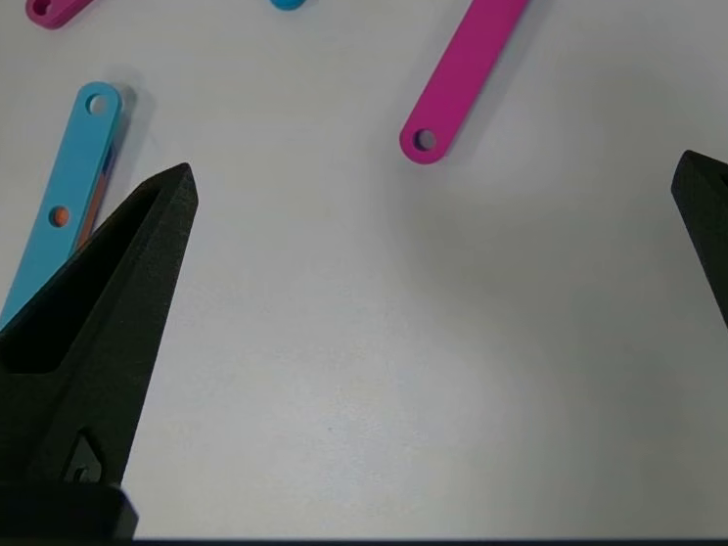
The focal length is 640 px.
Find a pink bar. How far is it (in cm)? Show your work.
Position in the image: (444, 104)
Endpoints: (467, 11), (509, 34)
Apparent span = sqrt((509 - 467)^2 + (34 - 11)^2) = 48 px
Actual span: about 1.9 cm
Depth = focal length * actual span / apparent span = 640 * 1.9 / 48 = 25.3 cm
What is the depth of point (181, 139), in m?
0.276
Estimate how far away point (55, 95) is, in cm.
28.6
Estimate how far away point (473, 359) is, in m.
0.249
